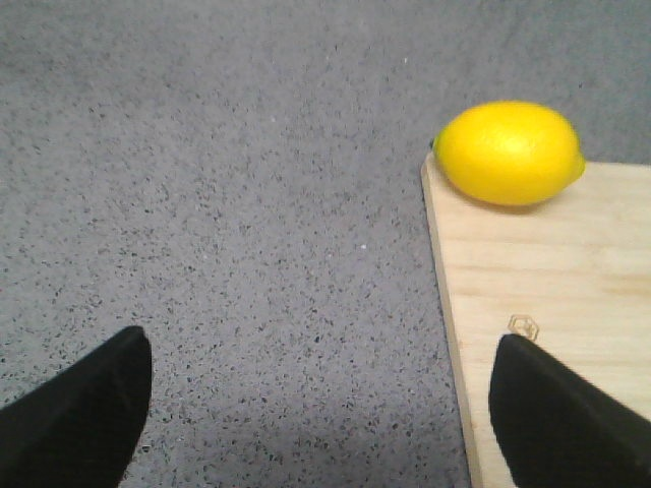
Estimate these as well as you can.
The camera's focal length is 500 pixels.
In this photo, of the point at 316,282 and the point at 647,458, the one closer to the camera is the point at 647,458.
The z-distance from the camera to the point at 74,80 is 39.4 cm.
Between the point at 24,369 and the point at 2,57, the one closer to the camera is the point at 24,369.
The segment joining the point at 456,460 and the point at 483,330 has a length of 7.0 cm.
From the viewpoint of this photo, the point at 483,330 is 28.6 cm away.
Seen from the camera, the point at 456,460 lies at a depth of 26.2 cm.
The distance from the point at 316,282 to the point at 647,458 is 24.9 cm.
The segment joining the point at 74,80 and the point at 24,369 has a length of 23.0 cm.
